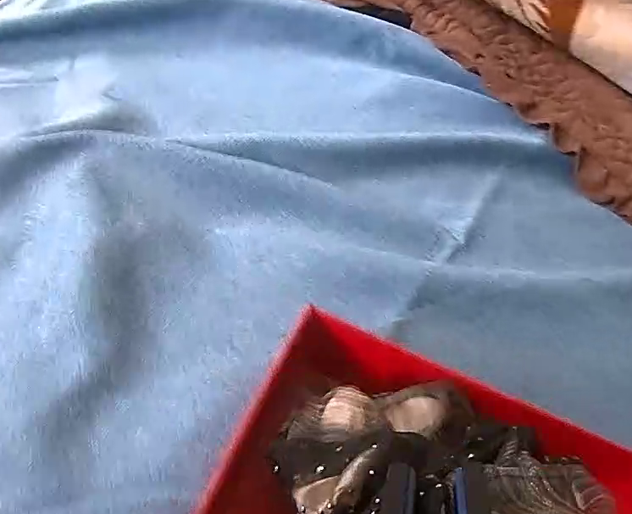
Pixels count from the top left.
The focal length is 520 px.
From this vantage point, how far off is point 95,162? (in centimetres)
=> 24.8 centimetres.
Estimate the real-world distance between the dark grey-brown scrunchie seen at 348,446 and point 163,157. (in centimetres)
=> 18.8 centimetres.
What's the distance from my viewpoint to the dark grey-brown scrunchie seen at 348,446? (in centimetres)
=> 13.7 centimetres.
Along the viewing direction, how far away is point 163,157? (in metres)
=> 0.264 metres.
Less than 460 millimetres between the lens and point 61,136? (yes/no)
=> Yes.
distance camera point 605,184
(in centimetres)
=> 35.7 centimetres.
